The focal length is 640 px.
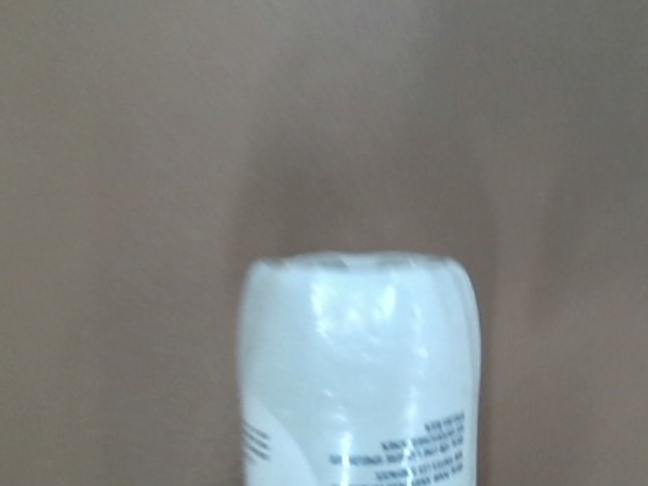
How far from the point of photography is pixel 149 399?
0.246m

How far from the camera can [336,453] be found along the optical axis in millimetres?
165

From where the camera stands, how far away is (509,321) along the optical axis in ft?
0.766

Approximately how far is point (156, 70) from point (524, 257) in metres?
0.152

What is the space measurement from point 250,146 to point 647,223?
14.9 centimetres

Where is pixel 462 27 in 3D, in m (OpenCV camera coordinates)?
(0.050, -0.077, 0.230)

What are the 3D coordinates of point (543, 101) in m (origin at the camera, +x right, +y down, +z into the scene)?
(0.079, -0.051, 0.229)

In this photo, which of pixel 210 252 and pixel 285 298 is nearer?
pixel 285 298

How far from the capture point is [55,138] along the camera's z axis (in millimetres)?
244

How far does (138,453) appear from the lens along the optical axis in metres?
0.247

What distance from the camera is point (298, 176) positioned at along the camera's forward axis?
0.238m

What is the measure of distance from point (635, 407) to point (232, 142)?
0.593 feet

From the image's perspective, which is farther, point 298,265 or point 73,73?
point 73,73

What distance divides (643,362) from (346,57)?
0.520 feet

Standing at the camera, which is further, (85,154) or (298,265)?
(85,154)

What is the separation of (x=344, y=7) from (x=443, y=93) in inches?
1.85

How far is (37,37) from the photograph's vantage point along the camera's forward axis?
24.3 cm

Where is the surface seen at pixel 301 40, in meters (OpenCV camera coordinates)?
(-0.008, -0.073, 0.235)

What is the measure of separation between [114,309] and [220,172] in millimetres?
66

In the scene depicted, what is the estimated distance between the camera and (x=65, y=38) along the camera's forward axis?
0.795ft

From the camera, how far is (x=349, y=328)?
6.51 inches
